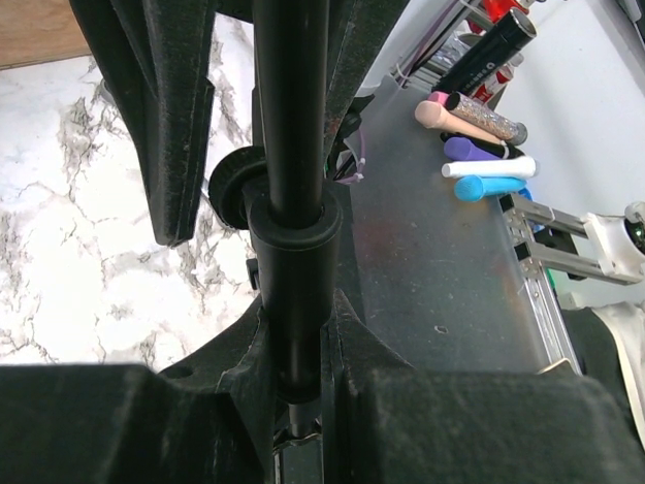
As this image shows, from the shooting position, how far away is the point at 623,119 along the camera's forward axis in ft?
6.197

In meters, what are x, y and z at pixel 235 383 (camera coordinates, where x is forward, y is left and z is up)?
(0.065, 0.014, -0.023)

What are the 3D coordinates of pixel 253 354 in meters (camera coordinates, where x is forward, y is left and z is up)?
(0.084, 0.014, -0.024)

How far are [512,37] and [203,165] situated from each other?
0.806 metres

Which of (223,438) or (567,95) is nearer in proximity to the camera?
(223,438)

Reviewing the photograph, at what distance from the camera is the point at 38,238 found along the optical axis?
36.7cm

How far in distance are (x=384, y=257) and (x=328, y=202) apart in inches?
20.06

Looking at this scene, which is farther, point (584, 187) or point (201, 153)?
point (584, 187)

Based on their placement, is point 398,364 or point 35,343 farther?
point 35,343

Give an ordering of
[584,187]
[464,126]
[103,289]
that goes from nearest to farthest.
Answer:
[103,289] < [464,126] < [584,187]

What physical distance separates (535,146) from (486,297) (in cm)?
189.4

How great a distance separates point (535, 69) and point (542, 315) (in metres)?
2.062

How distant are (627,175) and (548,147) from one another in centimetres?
42.0

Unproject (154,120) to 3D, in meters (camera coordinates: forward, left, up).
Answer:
(0.106, 0.044, 0.032)

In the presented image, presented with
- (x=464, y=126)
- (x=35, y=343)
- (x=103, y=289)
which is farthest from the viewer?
(x=464, y=126)

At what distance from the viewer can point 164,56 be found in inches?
3.24

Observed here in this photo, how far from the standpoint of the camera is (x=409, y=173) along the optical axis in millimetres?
706

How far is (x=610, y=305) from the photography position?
0.969m

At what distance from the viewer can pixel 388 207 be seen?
2.091ft

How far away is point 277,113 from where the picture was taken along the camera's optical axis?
2.45 inches

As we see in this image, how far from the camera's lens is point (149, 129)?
0.109 meters

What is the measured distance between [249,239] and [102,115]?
21.6 cm

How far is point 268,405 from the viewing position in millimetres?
95
